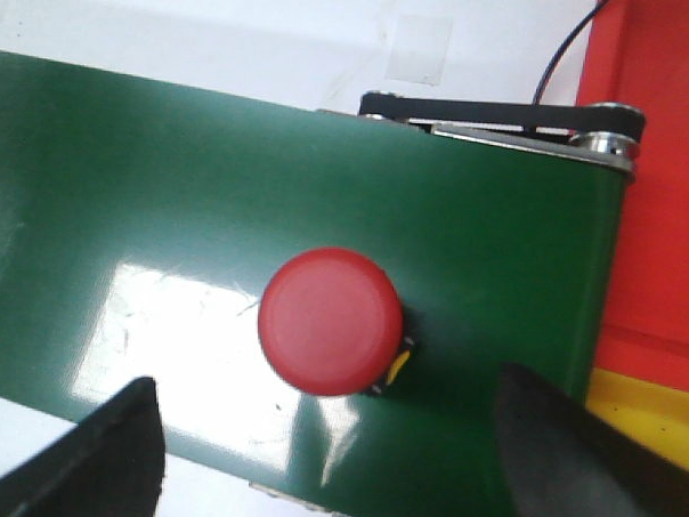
[request] how far do the fingers have to go forward to get to the red button
Measure in mm.
[reply] roughly 17 millimetres
[request] Aligning with the red button. Lateral correction? Vertical correction in mm?
[reply] 1 millimetre to the left, then 14 millimetres up
